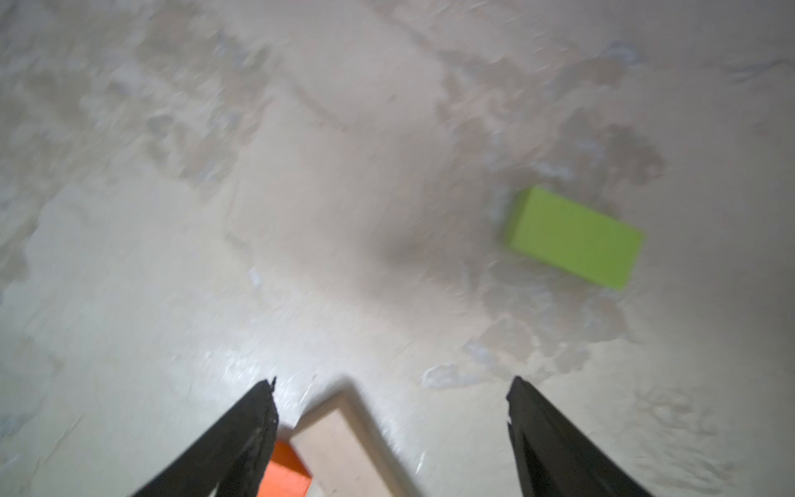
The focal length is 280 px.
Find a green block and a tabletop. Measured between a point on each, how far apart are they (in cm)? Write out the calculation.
Green block: at (574, 237), depth ~ 13.6 cm
Tabletop: at (301, 216), depth ~ 15.0 cm
Difference in the image plane ~ 13.9 cm
Depth difference = 15.0 - 13.6 = 1.4 cm
Distance = sqrt(difference in the image plane**2 + depth difference**2) = sqrt(13.9**2 + 1.4**2) = 14.0 cm
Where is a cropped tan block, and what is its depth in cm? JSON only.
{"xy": [344, 444], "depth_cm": 14.7}
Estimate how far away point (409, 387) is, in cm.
15.4
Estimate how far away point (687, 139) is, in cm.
15.0
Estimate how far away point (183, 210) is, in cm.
15.0
